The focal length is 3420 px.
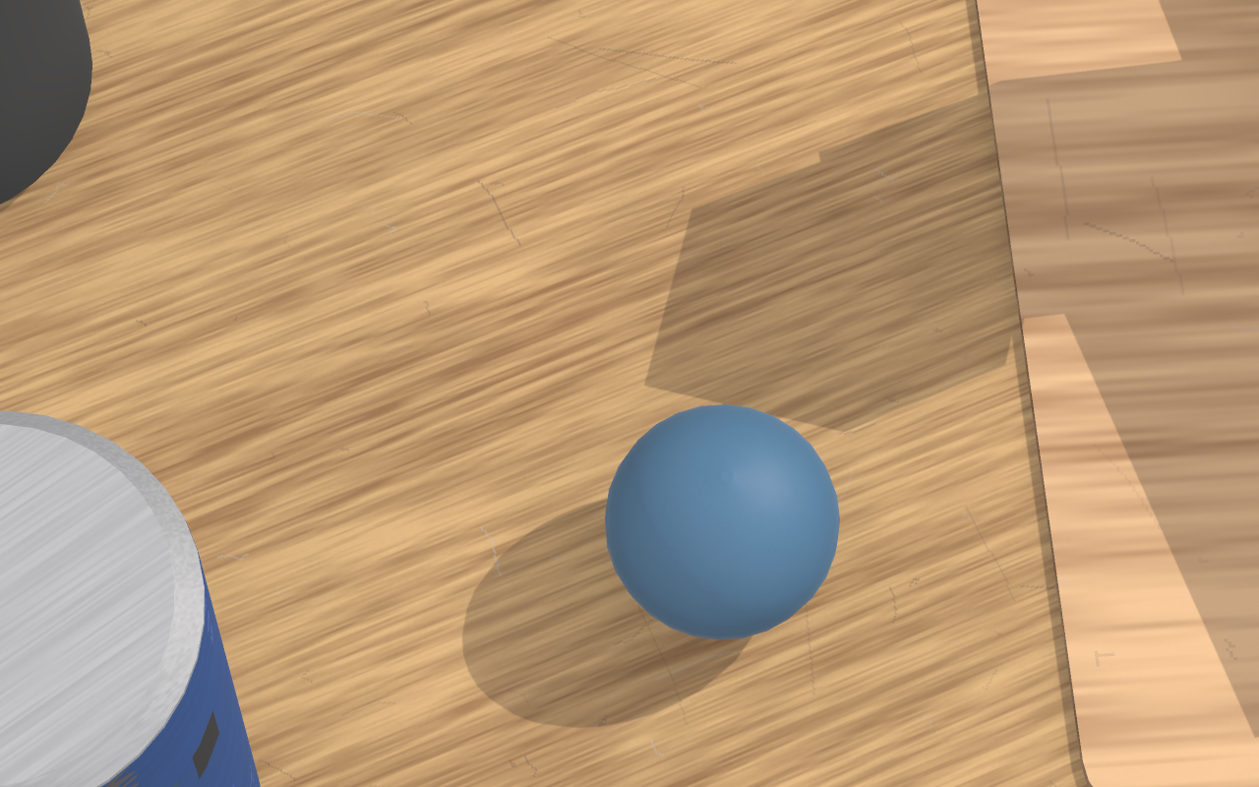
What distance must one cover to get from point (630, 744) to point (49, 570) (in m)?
0.15

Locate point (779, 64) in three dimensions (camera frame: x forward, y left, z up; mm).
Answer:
(689, -30, 66)

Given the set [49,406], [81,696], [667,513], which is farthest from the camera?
[49,406]

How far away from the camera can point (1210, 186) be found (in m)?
0.68

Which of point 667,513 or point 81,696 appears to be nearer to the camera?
point 81,696

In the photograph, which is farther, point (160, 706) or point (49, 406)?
point (49, 406)

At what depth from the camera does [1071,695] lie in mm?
634

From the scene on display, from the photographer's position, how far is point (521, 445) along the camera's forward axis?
65.3 cm

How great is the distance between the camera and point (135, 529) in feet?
1.69

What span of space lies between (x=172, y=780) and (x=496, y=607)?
0.409 feet

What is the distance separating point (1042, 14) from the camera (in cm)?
69.2

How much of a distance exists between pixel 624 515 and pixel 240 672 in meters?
0.08

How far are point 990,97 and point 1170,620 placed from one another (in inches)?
4.51

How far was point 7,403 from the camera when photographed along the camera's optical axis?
0.66m

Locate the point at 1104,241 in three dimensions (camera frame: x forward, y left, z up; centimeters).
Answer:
(67.1, -9.3, 3.0)

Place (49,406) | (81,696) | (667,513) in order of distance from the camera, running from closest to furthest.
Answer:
(81,696) → (667,513) → (49,406)

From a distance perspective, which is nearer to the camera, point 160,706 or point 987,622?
point 160,706

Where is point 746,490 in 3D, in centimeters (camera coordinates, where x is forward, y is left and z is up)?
(60.4, -2.1, -1.7)

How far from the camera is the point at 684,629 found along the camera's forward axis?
61.8cm

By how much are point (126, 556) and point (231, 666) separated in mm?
125

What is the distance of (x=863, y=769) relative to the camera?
2.060 feet

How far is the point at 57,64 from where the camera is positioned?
25.54 inches

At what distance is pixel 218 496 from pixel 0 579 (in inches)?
5.48
